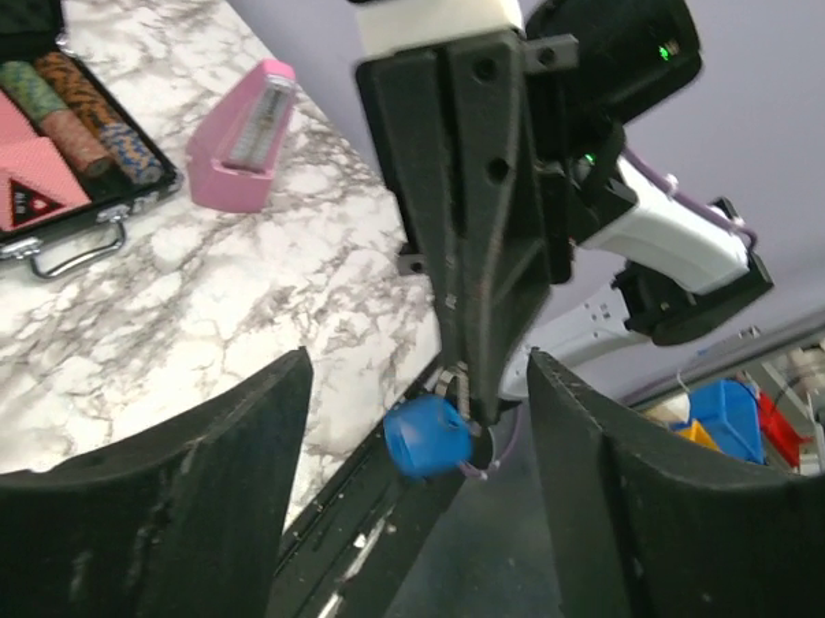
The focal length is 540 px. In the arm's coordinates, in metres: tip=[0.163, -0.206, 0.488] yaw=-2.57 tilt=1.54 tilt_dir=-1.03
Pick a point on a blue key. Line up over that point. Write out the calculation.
Blue key: at (430, 438)
Where the gripper would land: (104, 591)
Offset right in the image ≈ 0.014 m
Offset up in the image ≈ -0.014 m (measured in the arm's xy plane; from this camera angle, the point appears above the landing spot)
Image right, in the arm's axes = (cos(yaw), sin(yaw)) = (cos(-2.57), sin(-2.57)) = (-0.841, -0.541)
Image up, in the arm's axes = (-sin(yaw), cos(yaw)) = (0.541, -0.841)
Move = offset right · image right + offset up · image up = 0.014 · (-0.841, -0.541) + (-0.014) · (0.541, -0.841) = (-0.019, 0.004) m
Goal = tip + move = (0.163, -0.206) + (-0.019, 0.004) = (0.144, -0.202) m
Distance to move = √((-0.019)² + 0.004²) = 0.019 m
Lined up before the move (within 0.02 m)? 0.019 < 0.02, so yes
